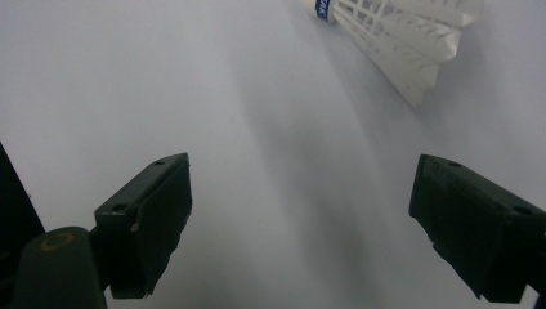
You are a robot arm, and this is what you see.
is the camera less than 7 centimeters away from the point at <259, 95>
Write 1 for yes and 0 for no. 0
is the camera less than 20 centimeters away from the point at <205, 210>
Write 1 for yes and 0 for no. 1
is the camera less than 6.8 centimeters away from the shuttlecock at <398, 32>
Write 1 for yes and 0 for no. 0
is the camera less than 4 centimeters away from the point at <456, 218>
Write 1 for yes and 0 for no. 0
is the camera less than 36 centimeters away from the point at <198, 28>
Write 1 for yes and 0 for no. 1
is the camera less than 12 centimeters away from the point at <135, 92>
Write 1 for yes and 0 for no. 0
